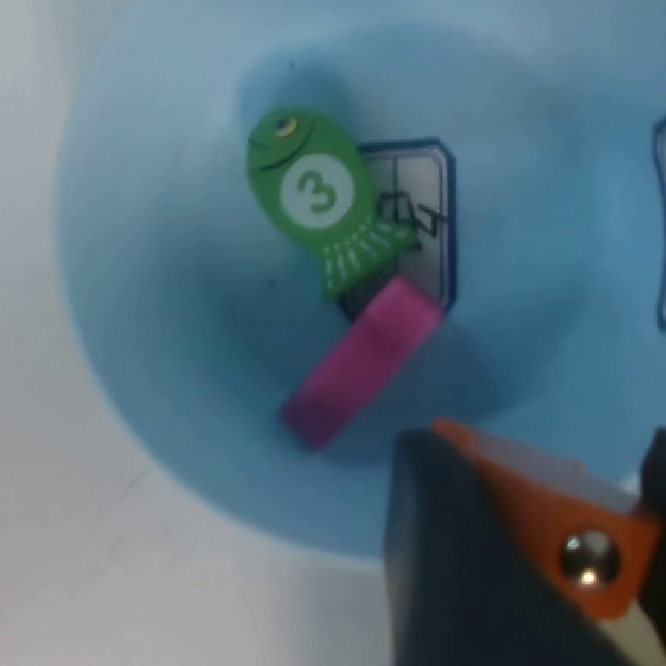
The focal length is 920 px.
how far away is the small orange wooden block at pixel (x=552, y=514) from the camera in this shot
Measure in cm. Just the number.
10.5
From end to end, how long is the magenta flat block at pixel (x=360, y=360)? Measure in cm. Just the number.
4.0
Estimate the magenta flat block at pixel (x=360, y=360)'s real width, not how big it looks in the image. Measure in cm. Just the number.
1.3
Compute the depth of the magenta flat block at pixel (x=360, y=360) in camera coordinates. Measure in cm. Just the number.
19.1
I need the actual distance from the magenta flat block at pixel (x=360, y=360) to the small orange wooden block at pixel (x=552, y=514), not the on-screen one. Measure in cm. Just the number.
8.7
